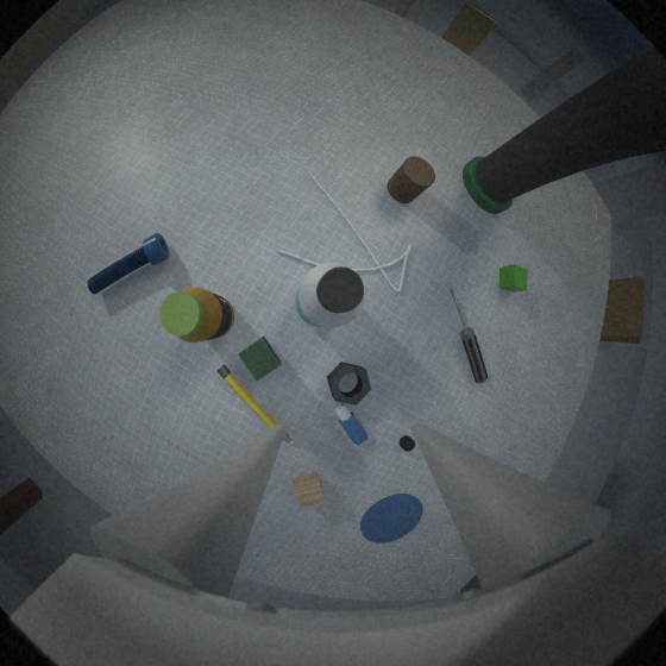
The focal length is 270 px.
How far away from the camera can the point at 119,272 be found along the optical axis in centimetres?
21.2

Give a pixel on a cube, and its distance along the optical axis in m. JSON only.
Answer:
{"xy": [308, 490], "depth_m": 0.251}

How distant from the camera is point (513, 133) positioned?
1.086ft

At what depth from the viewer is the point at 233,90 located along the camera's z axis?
241 millimetres

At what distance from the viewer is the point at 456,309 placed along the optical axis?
12.08 inches

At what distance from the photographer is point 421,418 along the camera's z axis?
0.995 ft

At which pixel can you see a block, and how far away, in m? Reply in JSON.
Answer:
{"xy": [259, 358], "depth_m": 0.242}

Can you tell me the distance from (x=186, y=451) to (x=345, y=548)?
0.837 feet

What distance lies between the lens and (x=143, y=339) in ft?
0.788

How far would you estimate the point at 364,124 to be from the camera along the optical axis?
0.277 metres

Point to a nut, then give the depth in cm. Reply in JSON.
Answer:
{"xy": [356, 391], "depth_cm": 27.4}

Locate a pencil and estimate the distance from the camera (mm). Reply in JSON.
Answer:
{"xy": [250, 400], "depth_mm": 255}

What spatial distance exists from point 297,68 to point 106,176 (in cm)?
30.8

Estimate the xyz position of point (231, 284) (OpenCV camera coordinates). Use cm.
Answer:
(-10.4, -4.9, 25.7)

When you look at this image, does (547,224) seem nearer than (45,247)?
No

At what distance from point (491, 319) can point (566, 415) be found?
1.041 feet

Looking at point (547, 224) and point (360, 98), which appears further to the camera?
point (547, 224)

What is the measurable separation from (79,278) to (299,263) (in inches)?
11.00

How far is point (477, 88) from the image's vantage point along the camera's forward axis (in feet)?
1.035

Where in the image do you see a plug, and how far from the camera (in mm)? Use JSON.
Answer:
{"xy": [351, 425], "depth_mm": 272}

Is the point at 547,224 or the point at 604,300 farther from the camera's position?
the point at 604,300

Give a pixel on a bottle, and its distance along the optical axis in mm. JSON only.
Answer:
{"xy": [332, 295], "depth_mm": 170}

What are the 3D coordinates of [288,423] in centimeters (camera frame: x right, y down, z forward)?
(-4.8, 9.7, 27.3)
